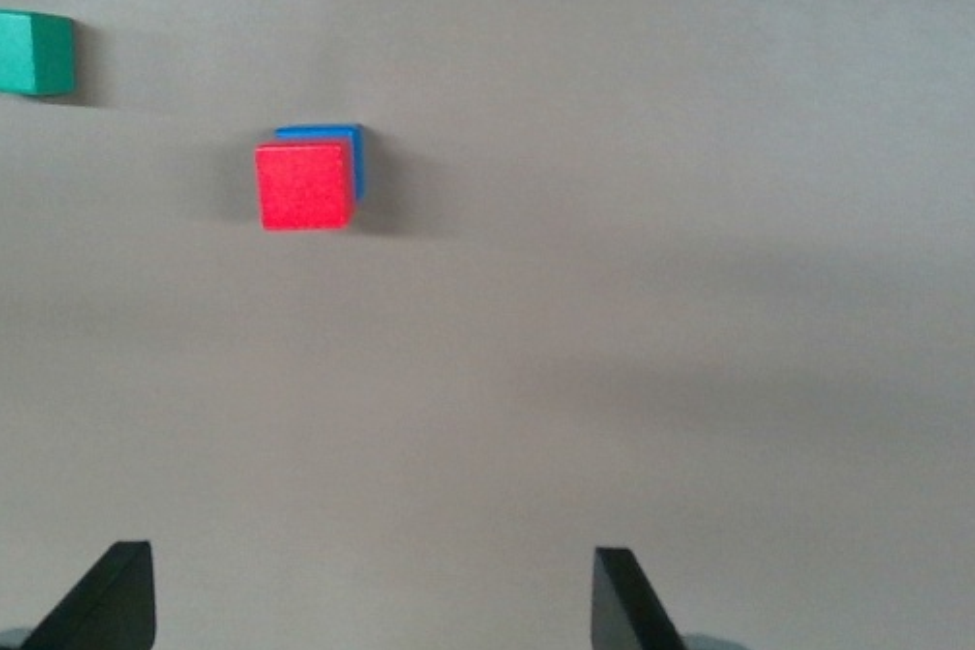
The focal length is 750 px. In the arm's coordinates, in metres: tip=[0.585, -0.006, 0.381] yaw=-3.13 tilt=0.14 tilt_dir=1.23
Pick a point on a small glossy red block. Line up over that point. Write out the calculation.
Small glossy red block: at (306, 192)
Where the gripper would land: (435, 245)
Offset right in the picture ≈ -0.070 m
Offset up in the picture ≈ 0.050 m
Picture right, in the arm's axes = (cos(yaw), sin(yaw)) = (cos(-3.13), sin(-3.13)) = (-1.000, -0.012)
Picture up, in the arm's axes = (-sin(yaw), cos(yaw)) = (0.012, -1.000)
Move = offset right × picture right + offset up × picture up = -0.070 × (-1.000, -0.012) + 0.050 × (0.012, -1.000) = (0.071, -0.049) m
New position = tip + move = (0.585, -0.006) + (0.071, -0.049) = (0.656, -0.055) m
Distance to move = √(0.071² + (-0.049)²) = 0.086 m
Lined up already (within 0.02 m)? 0.086 ≥ 0.02, so no
